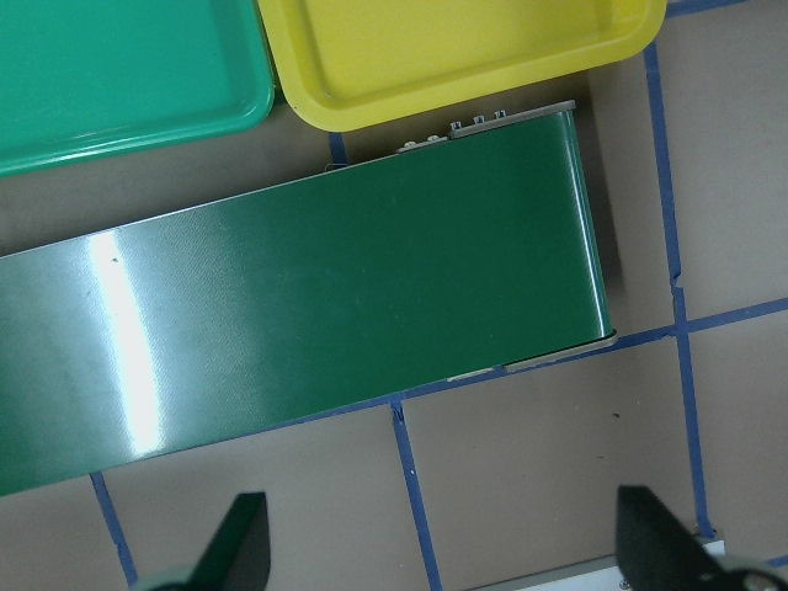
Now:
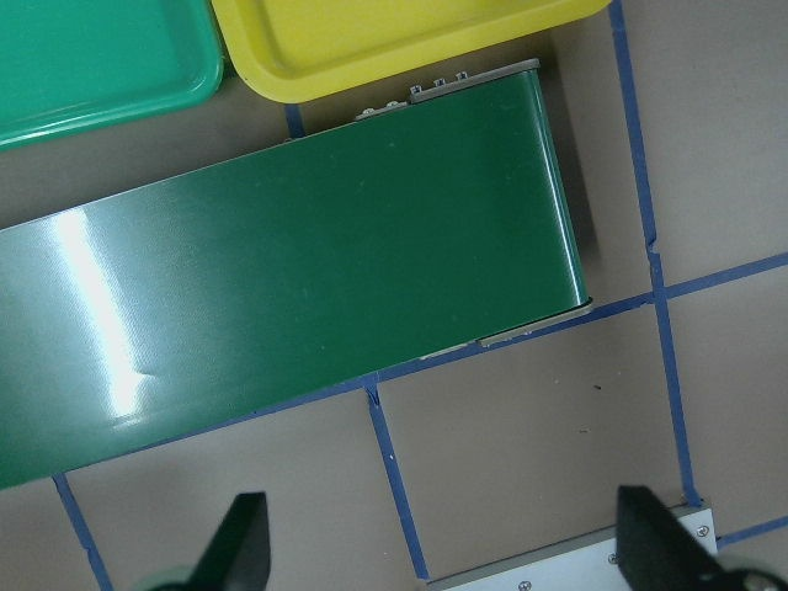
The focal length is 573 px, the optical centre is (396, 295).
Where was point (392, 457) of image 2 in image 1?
[412, 472]
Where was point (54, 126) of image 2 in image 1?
[114, 144]
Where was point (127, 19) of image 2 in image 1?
[186, 46]
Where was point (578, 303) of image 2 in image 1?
[602, 335]
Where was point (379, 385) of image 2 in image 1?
[404, 403]
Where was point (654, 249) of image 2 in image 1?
[678, 283]
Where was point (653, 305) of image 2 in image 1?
[674, 338]
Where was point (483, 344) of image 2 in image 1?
[508, 369]
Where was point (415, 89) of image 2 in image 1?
[455, 125]
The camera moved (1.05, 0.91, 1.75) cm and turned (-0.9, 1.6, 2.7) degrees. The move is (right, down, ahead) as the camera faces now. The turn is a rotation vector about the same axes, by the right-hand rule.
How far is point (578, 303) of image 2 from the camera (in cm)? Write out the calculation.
Match in image 1: (602, 335)
Lens distortion: small
With the camera's turn undone = (602, 335) rotated by (0.9, -1.6, -2.7) degrees = (585, 316)
Disparity in y = 316 − 303 = 13 px
Pixels from centre = 316 − 295 = 21 px
Depth = (focal length × move down − pixels from centre × move ahead) ÷ disparity = (573 × 0.91 − 21 × 1.75) ÷ 13 = (521.43 − 36.75) ÷ 13 = 484.68 ÷ 13 = 37.3 cm
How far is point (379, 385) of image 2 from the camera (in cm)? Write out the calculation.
Match in image 1: (404, 403)
Lens distortion: small
With the camera's turn undone = (404, 403) rotated by (0.9, -1.6, -2.7) degrees = (393, 394)
Disparity in x = 393 − 379 = 14 px
Pixels from centre = 393 − 396 = -3 px
Depth = (focal length × move right − pixels from centre × move ahead) ÷ disparity = (573 × 1.05 − (-3) × 1.75) ÷ 14 = (601.65 − (-5.25)) ÷ 14 = 606.9 ÷ 14 = 43.4 cm
